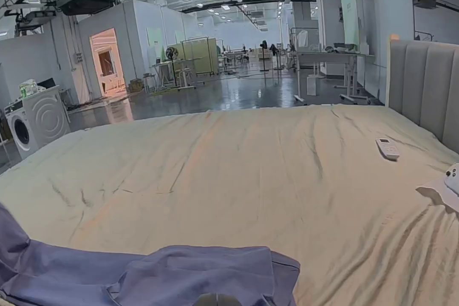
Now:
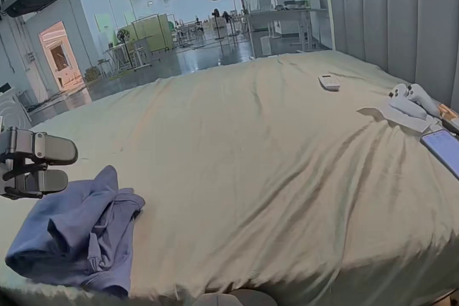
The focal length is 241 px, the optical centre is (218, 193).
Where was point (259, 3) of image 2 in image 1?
[308, 40]
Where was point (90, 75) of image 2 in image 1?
[133, 87]
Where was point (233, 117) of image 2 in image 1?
[293, 178]
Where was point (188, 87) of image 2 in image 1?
[242, 128]
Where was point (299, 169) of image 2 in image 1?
[363, 257]
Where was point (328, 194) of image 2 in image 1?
[389, 292]
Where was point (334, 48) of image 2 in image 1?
[387, 104]
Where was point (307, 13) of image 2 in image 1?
[355, 57]
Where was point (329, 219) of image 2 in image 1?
out of view
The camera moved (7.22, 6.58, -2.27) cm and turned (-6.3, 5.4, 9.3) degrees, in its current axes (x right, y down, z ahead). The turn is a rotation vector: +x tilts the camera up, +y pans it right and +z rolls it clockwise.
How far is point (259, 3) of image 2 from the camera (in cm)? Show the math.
Same point in image 1: (308, 40)
Lens distortion: too large to triangulate
Estimated depth ~ 539.7 cm
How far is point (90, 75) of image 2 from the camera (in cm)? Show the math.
Same point in image 1: (133, 87)
Lens distortion: too large to triangulate
Estimated depth ~ 573.8 cm
